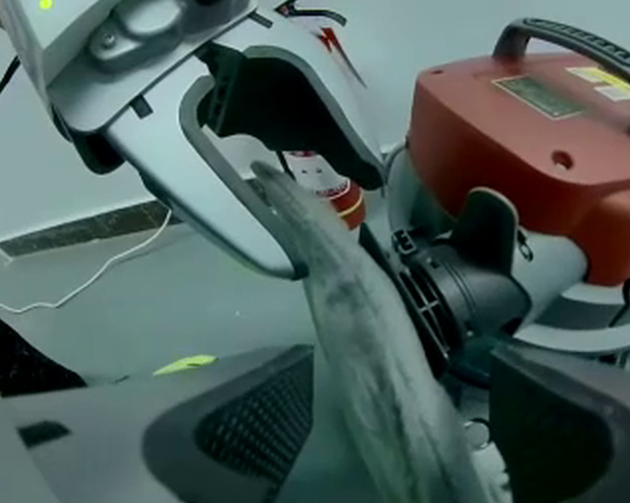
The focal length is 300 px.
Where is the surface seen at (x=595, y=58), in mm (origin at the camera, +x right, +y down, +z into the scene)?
(162, -112, 103)

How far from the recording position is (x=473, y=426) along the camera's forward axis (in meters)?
0.326

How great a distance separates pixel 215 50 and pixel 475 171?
0.146m

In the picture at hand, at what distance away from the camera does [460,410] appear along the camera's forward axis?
341mm

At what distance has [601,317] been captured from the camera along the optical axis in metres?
0.136

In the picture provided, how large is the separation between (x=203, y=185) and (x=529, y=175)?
14.1cm

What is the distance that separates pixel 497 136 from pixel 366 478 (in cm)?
46.6

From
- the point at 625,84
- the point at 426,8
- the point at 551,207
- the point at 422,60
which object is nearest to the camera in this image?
the point at 551,207

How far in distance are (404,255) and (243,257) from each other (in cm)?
13.6

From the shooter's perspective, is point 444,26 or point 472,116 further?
point 444,26

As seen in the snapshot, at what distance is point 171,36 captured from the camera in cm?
10.3

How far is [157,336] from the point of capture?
25.43 inches

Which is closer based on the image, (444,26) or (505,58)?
(505,58)

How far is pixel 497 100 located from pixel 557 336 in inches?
6.44

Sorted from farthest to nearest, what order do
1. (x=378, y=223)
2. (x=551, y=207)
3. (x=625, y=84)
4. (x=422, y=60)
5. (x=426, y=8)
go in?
(x=378, y=223)
(x=422, y=60)
(x=426, y=8)
(x=625, y=84)
(x=551, y=207)

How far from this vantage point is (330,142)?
156mm

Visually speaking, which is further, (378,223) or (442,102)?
(378,223)

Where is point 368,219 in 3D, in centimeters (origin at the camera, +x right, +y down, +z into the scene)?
(12.3, -7.3, 68.5)

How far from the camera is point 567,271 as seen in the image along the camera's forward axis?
0.420 feet

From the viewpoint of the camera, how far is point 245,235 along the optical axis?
0.385 ft

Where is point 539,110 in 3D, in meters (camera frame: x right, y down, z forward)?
(0.129, -0.081, 0.129)

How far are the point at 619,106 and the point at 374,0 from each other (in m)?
0.456

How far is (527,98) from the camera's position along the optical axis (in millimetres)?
139
